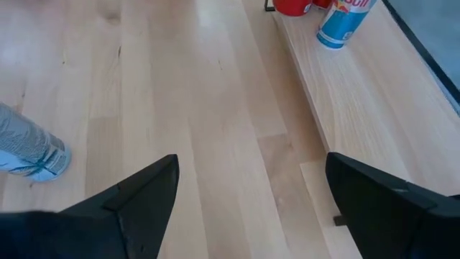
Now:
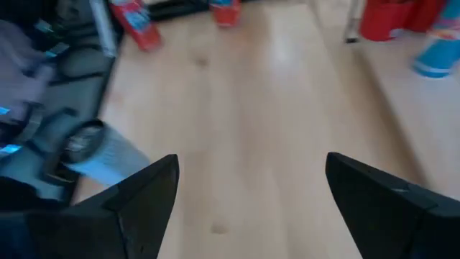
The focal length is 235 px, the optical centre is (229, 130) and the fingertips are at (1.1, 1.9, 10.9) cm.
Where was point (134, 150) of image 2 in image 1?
[18, 117]
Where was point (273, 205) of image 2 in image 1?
[190, 171]
